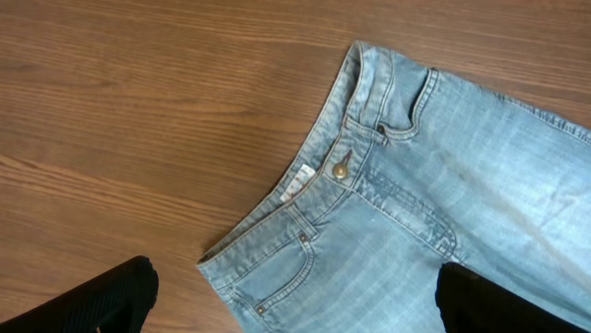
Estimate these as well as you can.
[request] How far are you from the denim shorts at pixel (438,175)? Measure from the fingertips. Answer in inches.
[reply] 11.6
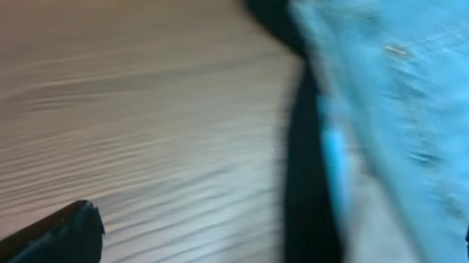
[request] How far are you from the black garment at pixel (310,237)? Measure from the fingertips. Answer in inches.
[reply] 8.2
